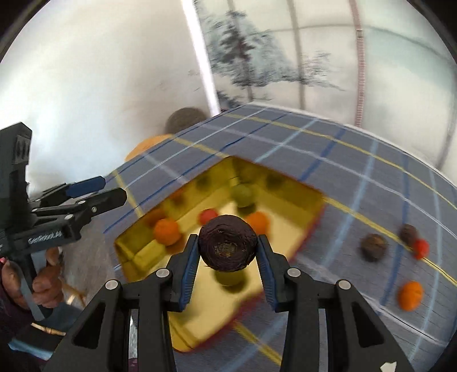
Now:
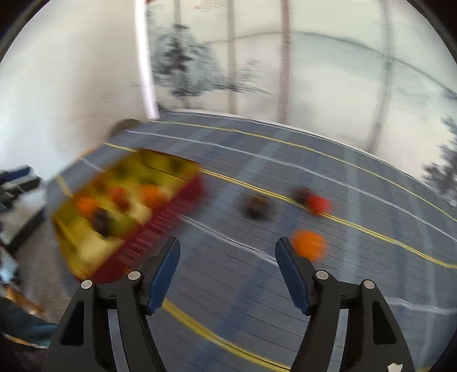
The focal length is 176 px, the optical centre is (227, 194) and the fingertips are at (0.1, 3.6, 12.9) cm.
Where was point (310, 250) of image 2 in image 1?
[414, 301]
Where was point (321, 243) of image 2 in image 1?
[421, 293]
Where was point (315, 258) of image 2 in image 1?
[417, 310]
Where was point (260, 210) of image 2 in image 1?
[375, 252]
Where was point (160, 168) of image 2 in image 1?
[260, 184]
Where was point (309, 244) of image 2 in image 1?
[414, 295]
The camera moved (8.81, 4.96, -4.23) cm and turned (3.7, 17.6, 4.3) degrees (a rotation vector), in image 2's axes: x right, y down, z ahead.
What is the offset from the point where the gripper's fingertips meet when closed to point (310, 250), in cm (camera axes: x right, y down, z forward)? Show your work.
Match in image 1: (414, 301)
Lens distortion: too large to triangulate
Depth ≈ 17.5 cm
Right of the camera ≈ 9.3 cm
Down from the camera ≈ 6.2 cm
From the fingertips = (right, down, depth) - fingertips = (9.3, 6.2, 17.5) - (0.1, 3.6, 12.9) = (9.2, 2.6, 4.6) cm
Between the fingers? no
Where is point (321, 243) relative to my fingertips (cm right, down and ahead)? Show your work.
Match in image 1: (421, 293)
Lens distortion: too large to triangulate
Depth ≈ 17.6 cm
Right of the camera ≈ 10.8 cm
Down from the camera ≈ 5.6 cm
From the fingertips = (right, down, depth) - fingertips = (10.8, 5.6, 17.6) - (0.1, 3.6, 12.9) = (10.7, 2.0, 4.7) cm
Between the fingers? no
